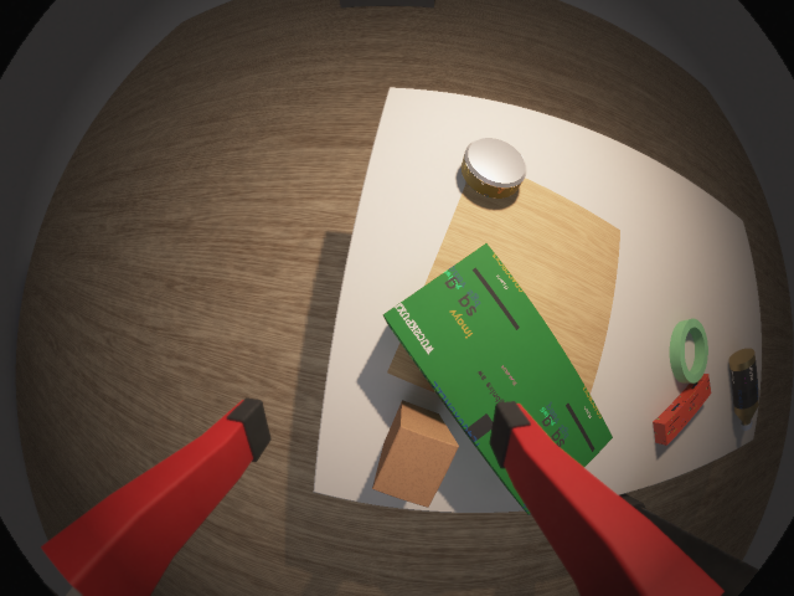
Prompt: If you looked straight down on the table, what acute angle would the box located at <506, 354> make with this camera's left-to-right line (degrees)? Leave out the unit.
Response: 55

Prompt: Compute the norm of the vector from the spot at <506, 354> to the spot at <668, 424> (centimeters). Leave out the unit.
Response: 32.0

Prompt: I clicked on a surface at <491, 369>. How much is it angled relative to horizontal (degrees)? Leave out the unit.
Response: 0

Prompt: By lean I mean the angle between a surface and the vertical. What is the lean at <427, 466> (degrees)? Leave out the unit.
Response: 90

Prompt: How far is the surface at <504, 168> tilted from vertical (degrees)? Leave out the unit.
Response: 90

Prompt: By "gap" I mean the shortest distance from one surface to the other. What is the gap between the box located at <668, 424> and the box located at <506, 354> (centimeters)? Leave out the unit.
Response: 15.3

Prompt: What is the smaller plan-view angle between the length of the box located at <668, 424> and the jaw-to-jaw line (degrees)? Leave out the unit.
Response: 20

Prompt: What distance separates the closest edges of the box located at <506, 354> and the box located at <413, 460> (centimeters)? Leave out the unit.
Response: 1.1

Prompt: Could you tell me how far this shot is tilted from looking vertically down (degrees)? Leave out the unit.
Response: 12

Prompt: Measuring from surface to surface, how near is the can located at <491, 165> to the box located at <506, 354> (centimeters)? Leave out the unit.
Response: 9.7

